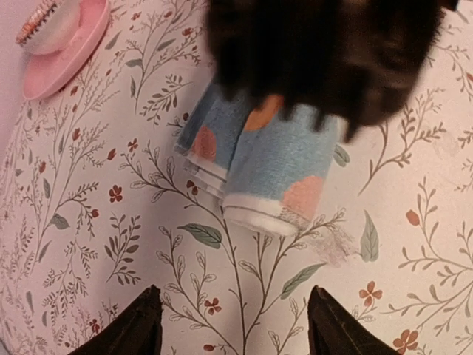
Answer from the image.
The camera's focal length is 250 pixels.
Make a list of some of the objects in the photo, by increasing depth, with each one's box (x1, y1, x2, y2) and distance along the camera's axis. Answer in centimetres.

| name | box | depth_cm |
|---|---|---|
| blue folded cloth | [175, 83, 338, 235] | 11.2 |
| white bowl | [17, 0, 81, 55] | 24.9 |
| pink plate | [23, 0, 110, 100] | 29.7 |

